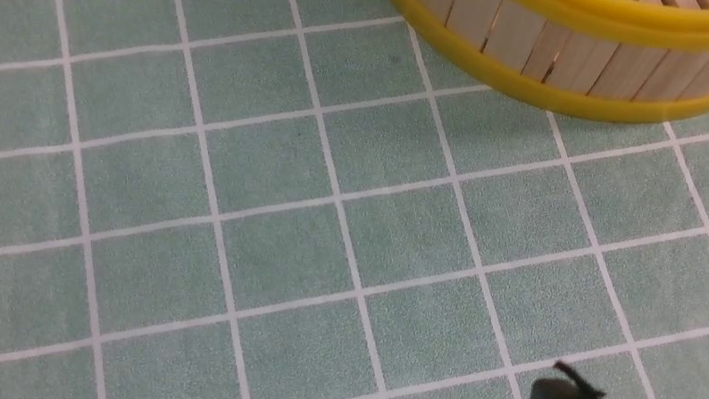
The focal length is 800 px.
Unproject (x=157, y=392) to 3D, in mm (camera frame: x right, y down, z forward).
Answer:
(-69, 67, 277)

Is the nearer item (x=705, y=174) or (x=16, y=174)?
(x=16, y=174)

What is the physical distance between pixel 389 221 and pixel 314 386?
7.1 cm

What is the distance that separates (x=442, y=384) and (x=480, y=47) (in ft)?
0.44

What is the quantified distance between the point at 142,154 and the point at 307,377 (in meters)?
0.11

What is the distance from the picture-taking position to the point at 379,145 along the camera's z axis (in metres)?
0.33

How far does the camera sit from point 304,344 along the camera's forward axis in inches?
11.43

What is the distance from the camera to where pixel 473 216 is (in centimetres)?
32.0

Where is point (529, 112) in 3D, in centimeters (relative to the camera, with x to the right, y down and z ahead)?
(7.3, -3.6, 34.2)

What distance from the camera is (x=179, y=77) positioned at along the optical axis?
0.33 meters

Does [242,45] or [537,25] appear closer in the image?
[537,25]

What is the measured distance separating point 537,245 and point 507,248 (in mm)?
12

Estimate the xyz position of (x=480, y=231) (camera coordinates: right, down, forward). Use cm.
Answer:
(5.0, 1.3, 31.7)

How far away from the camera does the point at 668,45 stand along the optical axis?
0.29 metres

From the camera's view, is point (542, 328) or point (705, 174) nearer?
point (542, 328)

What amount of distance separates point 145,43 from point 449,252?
0.15 meters

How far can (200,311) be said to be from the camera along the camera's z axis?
11.47 inches

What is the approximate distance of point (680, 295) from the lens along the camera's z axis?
0.32 m

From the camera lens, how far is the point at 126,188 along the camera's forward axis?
0.31m

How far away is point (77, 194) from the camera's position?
305mm

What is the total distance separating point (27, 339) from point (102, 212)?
0.175 feet
